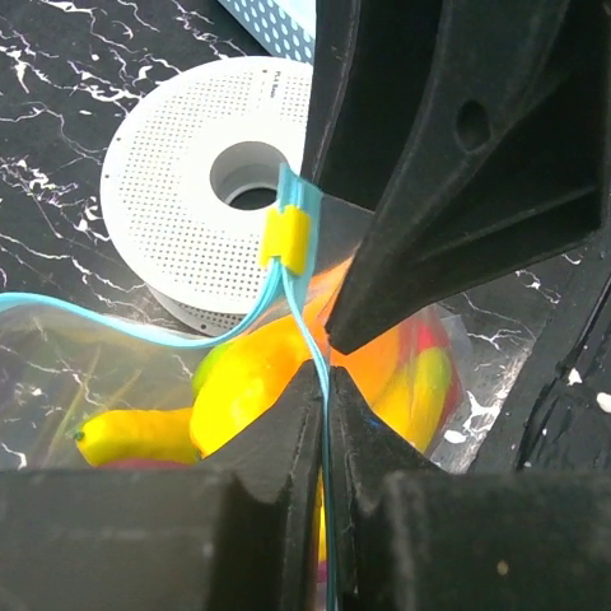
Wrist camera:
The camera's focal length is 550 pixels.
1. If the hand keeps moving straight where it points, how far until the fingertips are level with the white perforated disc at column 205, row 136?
That'd be 25.1 cm.
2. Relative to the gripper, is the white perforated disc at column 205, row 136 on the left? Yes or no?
yes
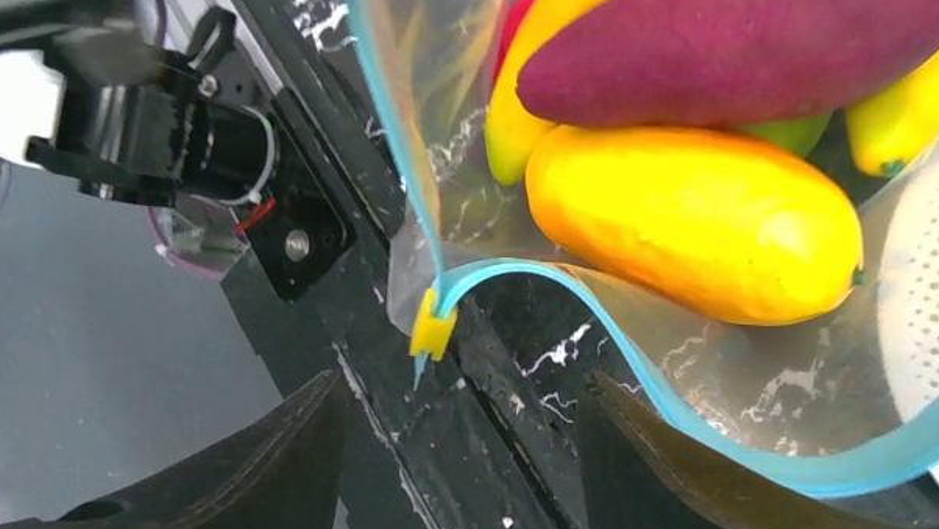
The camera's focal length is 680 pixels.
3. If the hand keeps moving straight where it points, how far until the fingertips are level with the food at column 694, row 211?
That'd be 5.6 cm.
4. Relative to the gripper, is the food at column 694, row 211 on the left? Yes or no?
no
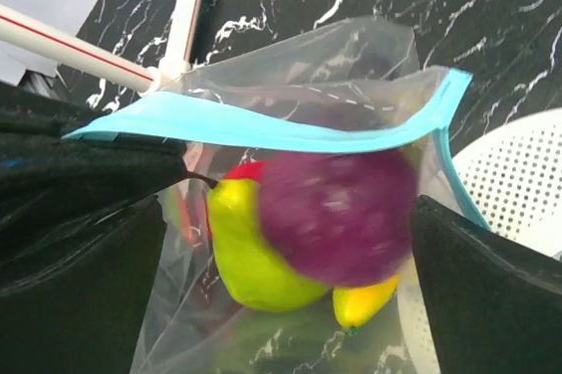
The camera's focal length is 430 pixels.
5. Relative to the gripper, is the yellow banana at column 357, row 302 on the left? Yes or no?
no
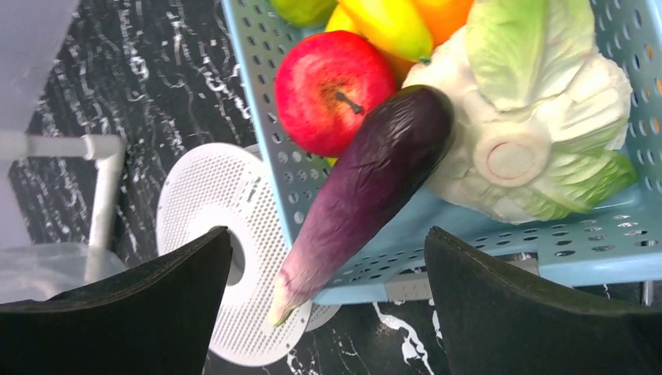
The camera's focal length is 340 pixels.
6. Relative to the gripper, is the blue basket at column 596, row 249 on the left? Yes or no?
no
